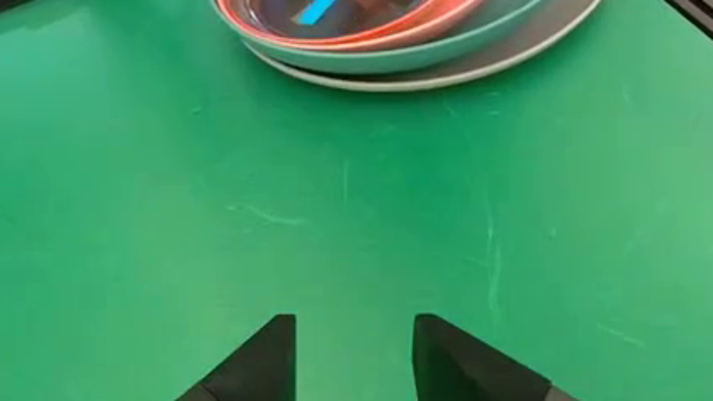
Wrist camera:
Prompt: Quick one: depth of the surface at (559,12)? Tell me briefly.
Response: The surface at (559,12) is at a depth of 13.2 inches.

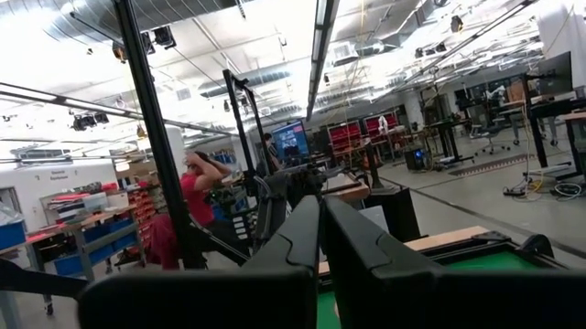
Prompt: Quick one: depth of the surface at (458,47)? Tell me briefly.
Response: The surface at (458,47) is at a depth of 216.3 inches.

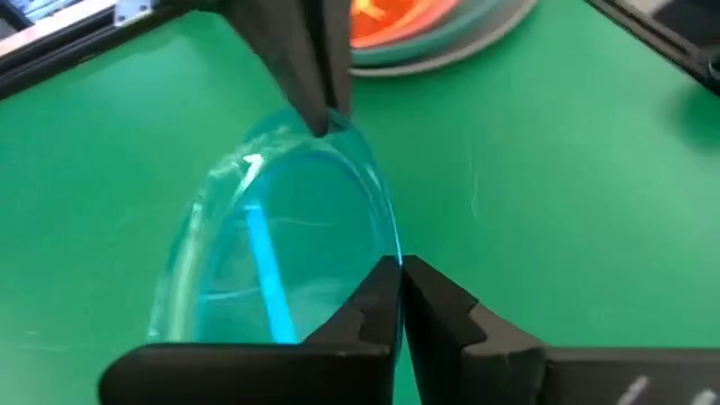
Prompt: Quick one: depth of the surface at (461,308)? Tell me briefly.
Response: The surface at (461,308) is at a depth of 2.8 inches.

